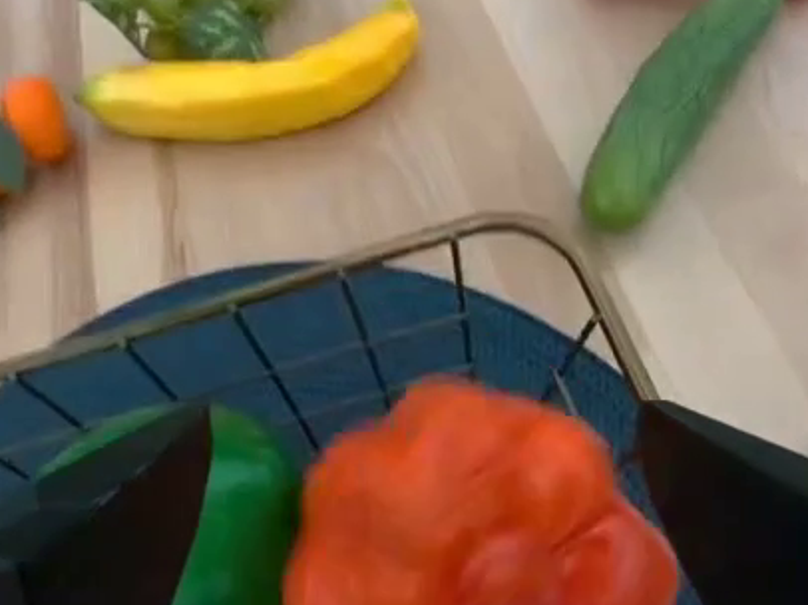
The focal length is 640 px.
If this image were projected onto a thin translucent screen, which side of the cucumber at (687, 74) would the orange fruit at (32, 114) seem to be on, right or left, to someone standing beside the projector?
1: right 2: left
2
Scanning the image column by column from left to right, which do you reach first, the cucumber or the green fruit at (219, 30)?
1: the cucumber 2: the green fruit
2
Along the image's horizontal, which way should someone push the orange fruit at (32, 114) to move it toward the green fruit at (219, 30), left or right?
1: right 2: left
1
